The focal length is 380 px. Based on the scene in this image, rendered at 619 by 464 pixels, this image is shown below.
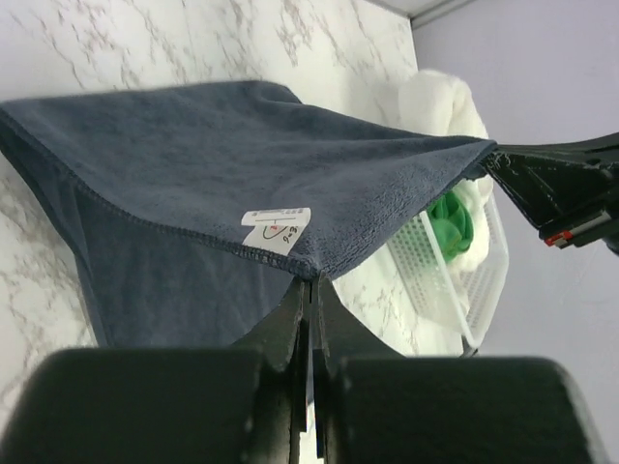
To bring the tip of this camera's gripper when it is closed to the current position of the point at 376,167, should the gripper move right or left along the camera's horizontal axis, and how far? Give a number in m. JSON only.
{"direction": "right", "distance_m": 0.042}

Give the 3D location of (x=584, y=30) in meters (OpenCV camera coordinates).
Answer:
(0.451, -0.340, 0.628)

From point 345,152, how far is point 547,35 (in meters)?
0.616

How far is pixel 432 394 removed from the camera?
3.2cm

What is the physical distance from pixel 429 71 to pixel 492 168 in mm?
290

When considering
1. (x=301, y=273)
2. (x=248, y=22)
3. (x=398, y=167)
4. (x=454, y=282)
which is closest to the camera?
(x=301, y=273)

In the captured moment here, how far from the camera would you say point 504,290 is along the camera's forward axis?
79.7 cm

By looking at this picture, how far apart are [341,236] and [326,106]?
41.1 centimetres

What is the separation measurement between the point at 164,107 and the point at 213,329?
216 mm

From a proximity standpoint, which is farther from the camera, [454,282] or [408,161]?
[454,282]

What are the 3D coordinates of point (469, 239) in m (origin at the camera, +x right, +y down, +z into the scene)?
(0.246, 0.010, 0.602)

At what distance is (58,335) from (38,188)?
11.2 cm

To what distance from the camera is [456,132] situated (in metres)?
0.545

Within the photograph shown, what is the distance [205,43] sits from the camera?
0.402 meters

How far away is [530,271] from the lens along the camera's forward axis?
75.4 centimetres

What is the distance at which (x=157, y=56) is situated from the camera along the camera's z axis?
0.361 metres

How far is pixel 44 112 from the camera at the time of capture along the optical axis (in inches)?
11.13

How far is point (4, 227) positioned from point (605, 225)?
438 millimetres

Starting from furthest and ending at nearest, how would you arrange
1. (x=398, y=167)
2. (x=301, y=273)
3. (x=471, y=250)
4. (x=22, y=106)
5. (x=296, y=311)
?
(x=471, y=250)
(x=22, y=106)
(x=398, y=167)
(x=301, y=273)
(x=296, y=311)

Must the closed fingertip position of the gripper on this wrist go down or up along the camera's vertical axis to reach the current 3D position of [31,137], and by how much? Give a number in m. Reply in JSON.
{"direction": "up", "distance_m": 0.084}

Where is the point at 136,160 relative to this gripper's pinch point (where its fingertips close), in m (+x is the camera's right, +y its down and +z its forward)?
(-0.142, -0.077, 0.154)

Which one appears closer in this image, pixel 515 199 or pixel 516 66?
pixel 515 199

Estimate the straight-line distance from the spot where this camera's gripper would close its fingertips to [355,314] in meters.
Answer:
0.421

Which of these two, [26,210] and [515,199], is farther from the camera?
[515,199]

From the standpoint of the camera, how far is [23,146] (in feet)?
0.887

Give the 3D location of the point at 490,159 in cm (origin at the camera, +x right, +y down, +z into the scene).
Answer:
(14.4, -6.1, 30.9)

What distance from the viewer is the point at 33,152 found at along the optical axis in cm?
27.3
